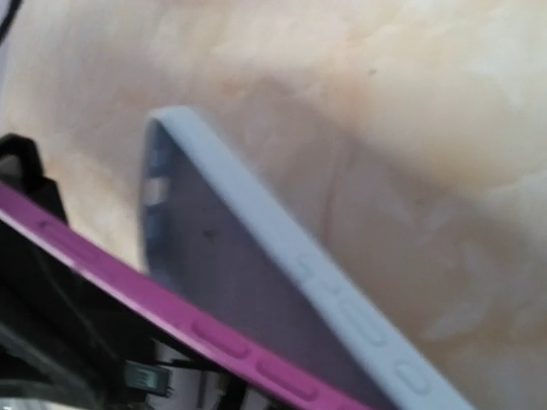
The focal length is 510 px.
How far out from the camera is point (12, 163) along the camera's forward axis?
7.13 inches

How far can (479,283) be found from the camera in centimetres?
11.1

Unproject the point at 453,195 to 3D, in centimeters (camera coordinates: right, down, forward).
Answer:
(4.3, -0.2, 11.8)

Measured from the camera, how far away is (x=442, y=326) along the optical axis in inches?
4.62

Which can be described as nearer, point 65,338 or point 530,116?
point 530,116

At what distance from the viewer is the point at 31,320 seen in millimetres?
127

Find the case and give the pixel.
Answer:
(281, 275)

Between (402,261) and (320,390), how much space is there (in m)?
0.055

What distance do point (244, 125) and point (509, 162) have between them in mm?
102

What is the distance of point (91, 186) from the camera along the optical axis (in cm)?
30.1

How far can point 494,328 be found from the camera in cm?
10.7

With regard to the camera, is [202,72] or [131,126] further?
[131,126]

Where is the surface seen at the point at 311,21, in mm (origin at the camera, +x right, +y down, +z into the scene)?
(13, -60, 161)

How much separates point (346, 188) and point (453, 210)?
1.39 inches

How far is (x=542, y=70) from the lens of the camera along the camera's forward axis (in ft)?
0.336

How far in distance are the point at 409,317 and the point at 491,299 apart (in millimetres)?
23

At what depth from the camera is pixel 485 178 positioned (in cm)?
11.2

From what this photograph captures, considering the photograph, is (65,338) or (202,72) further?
(202,72)
